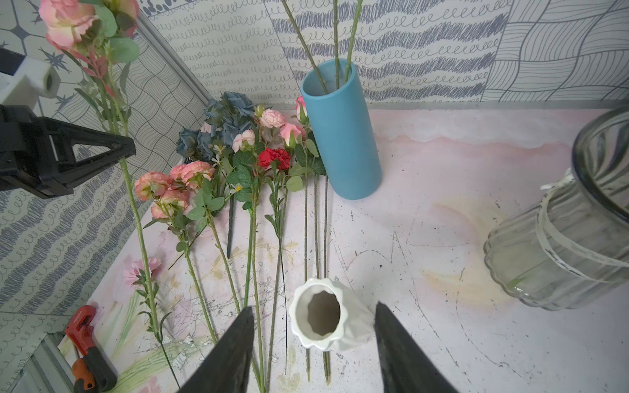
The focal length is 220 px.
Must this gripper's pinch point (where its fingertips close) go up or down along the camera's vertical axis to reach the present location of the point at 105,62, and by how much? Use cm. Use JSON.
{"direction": "up", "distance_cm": 20.0}

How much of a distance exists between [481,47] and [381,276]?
1.295 feet

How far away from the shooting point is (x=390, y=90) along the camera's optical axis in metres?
0.501

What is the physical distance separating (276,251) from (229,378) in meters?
0.363

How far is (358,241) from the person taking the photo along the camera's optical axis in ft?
1.256

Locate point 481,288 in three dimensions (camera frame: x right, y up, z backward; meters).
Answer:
(0.230, -0.121, -0.297)

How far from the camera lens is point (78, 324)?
19.16 inches

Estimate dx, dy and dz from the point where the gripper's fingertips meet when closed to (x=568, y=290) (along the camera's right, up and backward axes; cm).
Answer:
(24.3, -3.7, -11.3)

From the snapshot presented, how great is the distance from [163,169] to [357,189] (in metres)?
0.642

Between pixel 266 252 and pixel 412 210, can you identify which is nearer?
pixel 412 210

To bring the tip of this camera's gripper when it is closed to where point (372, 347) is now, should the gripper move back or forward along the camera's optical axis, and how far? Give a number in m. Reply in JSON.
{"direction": "forward", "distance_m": 0.211}

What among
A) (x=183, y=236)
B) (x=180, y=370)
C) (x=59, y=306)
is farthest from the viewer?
(x=59, y=306)

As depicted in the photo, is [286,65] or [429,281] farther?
[286,65]

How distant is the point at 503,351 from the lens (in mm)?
262

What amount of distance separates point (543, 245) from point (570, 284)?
44 millimetres

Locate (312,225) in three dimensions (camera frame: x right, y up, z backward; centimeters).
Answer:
(0.2, -6.1, -42.7)

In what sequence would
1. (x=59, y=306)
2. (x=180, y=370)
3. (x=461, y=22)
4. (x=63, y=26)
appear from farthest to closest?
(x=59, y=306) → (x=180, y=370) → (x=461, y=22) → (x=63, y=26)

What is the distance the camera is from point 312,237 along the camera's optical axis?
16.40 inches

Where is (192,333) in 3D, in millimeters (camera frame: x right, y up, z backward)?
(-219, -244, -406)

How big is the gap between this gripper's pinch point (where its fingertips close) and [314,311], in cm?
12.2

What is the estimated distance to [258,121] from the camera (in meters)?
0.533

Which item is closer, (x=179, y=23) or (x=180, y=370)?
(x=180, y=370)

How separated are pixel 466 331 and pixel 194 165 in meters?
0.589

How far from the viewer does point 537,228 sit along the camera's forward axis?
0.665ft

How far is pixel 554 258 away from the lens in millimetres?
193

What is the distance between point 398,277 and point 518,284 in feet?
0.447

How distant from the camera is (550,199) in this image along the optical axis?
0.199 metres
